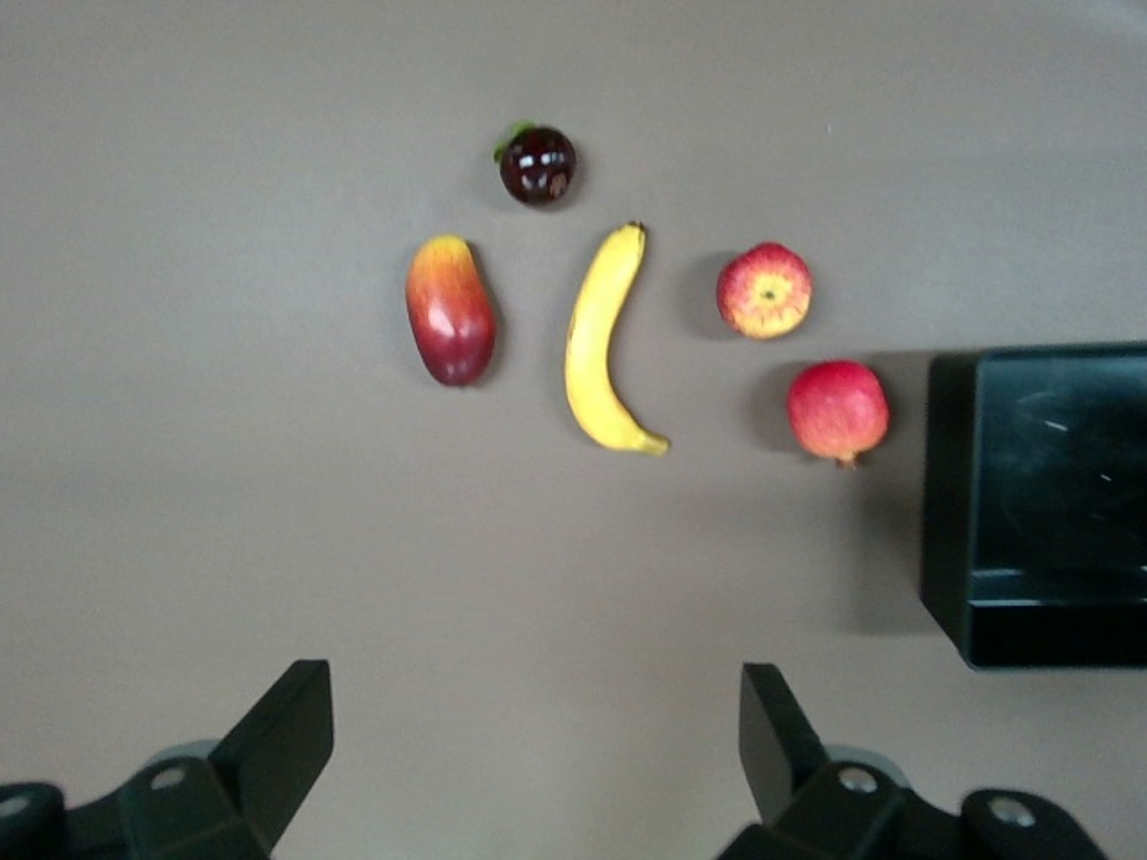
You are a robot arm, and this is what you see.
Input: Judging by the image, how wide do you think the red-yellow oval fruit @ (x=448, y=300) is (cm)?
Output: 6.4
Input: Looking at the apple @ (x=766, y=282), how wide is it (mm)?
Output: 69
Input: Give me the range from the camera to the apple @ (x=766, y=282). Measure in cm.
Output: 51.7
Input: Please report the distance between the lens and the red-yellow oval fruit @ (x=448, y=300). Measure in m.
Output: 0.545
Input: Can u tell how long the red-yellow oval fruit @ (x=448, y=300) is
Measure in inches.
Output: 4.5
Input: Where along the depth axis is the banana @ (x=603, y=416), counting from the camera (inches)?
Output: 22.5
